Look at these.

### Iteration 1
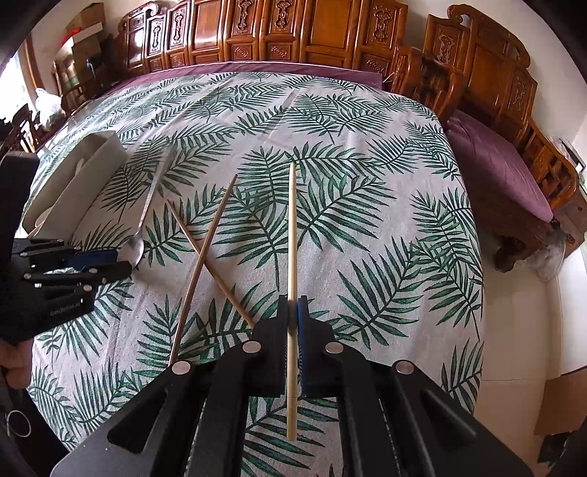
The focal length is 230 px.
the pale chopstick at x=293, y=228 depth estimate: 0.152 m.

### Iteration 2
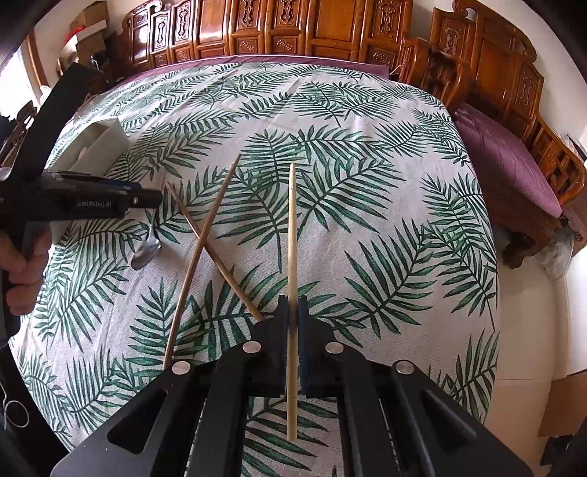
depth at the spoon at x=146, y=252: 0.171 m.
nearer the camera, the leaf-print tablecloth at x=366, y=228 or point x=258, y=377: Point x=258, y=377.
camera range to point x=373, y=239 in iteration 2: 0.177 m.
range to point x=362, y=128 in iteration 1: 0.303 m.
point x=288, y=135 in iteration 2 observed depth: 0.246 m.
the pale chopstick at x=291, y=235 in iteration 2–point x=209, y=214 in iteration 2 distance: 0.082 m.
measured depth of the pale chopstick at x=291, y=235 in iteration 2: 0.149 m.
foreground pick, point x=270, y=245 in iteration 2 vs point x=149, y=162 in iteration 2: Point x=270, y=245 in iteration 2.
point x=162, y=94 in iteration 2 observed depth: 0.363 m.
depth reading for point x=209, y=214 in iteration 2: 0.185 m.
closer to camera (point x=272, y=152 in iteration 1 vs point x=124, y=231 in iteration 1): Point x=124, y=231 in iteration 1.
